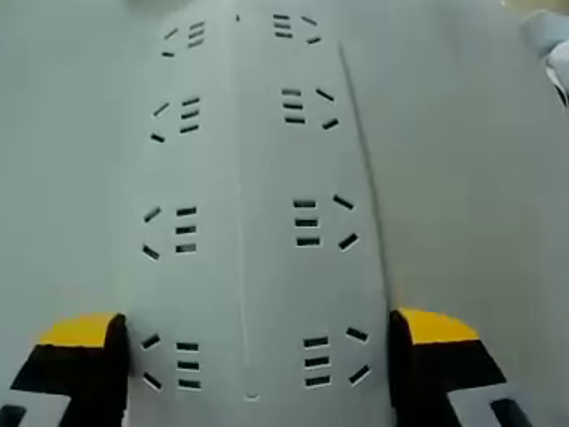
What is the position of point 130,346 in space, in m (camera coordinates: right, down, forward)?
(-0.050, 0.047, 0.102)

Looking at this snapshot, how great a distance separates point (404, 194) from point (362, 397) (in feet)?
0.288

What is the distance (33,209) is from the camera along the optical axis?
0.143 metres

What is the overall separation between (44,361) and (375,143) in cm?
15.5

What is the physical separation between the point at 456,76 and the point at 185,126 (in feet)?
0.495

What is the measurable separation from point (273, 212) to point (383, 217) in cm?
5.6

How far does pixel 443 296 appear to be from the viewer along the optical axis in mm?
134

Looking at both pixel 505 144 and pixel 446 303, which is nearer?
pixel 446 303

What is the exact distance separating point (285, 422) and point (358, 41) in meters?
0.185

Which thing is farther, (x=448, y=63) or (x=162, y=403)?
(x=448, y=63)

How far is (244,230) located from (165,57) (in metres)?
0.099

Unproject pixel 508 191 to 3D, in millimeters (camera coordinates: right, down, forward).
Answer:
(114, -6, 147)

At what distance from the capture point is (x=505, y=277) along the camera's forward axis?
13.5 centimetres

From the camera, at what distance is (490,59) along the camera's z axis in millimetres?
172

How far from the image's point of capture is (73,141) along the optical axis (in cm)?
15.5

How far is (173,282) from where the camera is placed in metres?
0.107

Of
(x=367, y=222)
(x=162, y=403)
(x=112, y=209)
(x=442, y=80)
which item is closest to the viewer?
(x=162, y=403)

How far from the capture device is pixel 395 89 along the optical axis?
16.3 centimetres

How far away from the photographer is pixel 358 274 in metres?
0.112

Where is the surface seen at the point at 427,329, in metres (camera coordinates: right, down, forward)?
(0.043, 0.036, 0.093)

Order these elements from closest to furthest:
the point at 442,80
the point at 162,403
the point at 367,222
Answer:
the point at 162,403
the point at 367,222
the point at 442,80

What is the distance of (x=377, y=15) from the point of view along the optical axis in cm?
18.0
